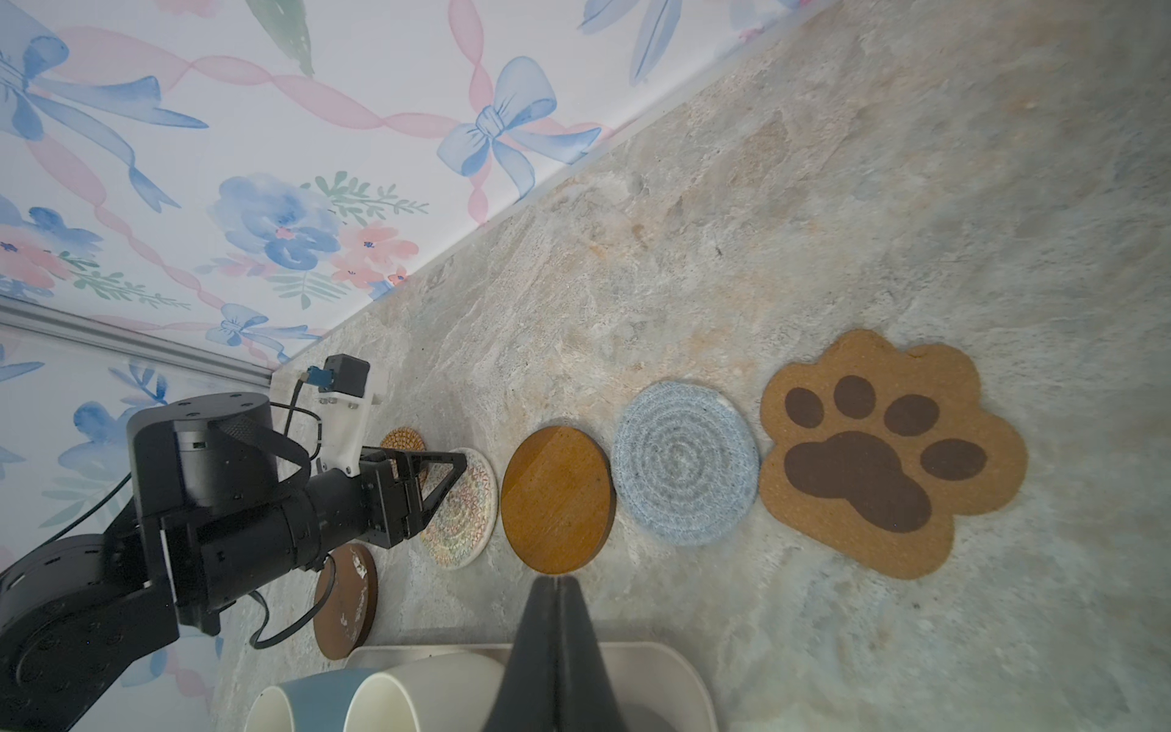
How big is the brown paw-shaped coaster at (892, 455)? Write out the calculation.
True size ≈ 11.9 cm
Opposite edges: (835, 548), (941, 345)
Size in pixels = √((941 − 835)² + (548 − 345)²) = 229 px
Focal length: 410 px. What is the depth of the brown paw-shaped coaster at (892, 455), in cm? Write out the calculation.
Distance from the camera = focal length × true size ÷ size in pixels = 410 × 11.9 ÷ 229 = 21.3 cm
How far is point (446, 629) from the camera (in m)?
0.376
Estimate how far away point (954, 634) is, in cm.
19.7
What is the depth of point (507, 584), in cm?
35.1
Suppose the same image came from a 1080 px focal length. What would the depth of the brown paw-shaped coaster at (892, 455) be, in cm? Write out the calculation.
Distance from the camera = focal length × true size ÷ size in pixels = 1080 × 11.9 ÷ 229 = 56.1 cm
